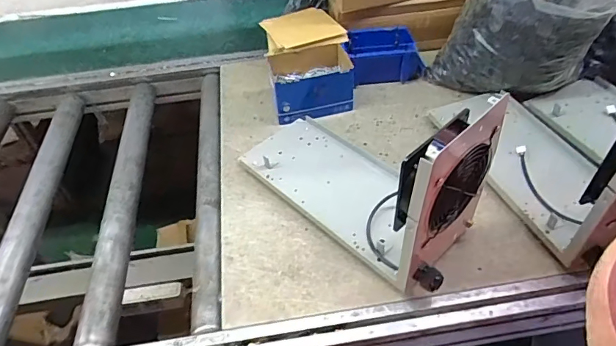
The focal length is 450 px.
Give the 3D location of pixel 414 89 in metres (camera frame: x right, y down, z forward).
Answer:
(0.211, -0.166, 0.884)

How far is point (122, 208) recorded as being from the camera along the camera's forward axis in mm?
721

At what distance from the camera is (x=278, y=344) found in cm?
53.8

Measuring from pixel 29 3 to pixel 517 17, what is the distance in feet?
4.456

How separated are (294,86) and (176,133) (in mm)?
764

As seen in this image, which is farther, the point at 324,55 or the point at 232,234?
the point at 324,55

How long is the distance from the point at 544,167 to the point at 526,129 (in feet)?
0.296

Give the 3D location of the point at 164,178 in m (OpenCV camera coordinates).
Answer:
(-0.471, 0.019, 1.468)

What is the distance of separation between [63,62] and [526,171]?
1028mm

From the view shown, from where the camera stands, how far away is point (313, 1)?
1.035 metres

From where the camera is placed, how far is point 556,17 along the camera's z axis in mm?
694

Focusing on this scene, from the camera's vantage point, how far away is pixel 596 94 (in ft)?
2.666

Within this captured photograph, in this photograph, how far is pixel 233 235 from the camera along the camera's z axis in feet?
2.143

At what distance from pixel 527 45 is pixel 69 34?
1.066 meters

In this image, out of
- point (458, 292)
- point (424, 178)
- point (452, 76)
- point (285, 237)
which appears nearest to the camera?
point (424, 178)

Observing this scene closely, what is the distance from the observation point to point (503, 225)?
63.4cm

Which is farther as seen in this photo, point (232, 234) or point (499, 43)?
point (499, 43)

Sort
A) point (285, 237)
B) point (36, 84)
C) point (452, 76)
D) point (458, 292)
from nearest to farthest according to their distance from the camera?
1. point (458, 292)
2. point (285, 237)
3. point (452, 76)
4. point (36, 84)

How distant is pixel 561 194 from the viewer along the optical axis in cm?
65.7

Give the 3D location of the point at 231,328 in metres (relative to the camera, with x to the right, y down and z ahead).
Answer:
(-0.094, 0.192, 0.556)

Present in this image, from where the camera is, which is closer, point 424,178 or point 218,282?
point 424,178

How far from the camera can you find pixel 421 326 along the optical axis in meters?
0.546

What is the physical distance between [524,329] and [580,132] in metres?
0.358
